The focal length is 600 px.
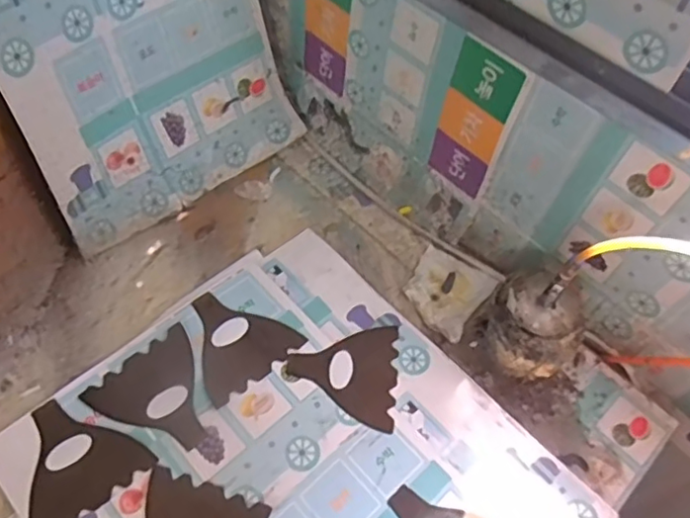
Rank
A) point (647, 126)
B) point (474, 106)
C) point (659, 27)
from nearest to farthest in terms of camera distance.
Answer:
point (659, 27)
point (647, 126)
point (474, 106)

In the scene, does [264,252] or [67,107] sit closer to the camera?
[67,107]

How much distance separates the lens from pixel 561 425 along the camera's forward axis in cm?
71.9

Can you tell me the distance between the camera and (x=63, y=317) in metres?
0.752

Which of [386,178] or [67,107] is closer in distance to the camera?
[67,107]

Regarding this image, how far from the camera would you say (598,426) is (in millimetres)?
718

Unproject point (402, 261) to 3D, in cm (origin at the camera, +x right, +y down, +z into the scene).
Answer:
(8.0, 0.3, 82.9)

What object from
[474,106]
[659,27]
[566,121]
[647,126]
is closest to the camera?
[659,27]

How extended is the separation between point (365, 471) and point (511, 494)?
0.165 m

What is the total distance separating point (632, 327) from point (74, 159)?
0.699m

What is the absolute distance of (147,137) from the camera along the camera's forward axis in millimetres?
787

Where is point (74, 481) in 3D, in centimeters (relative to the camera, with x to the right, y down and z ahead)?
(-29.1, 24.0, 64.3)

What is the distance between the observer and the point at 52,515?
62.4 centimetres

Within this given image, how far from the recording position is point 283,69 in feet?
3.048

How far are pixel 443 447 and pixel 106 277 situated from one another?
1.577 ft

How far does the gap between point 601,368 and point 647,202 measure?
0.254 meters

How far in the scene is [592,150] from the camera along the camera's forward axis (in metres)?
0.612

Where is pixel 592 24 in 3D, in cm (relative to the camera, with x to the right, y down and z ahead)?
(22.1, -21.0, 53.3)

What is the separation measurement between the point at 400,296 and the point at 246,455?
0.282 metres

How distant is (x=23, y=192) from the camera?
2.285 ft

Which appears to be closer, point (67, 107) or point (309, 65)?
point (67, 107)

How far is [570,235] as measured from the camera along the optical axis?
0.705m

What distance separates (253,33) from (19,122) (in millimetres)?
344
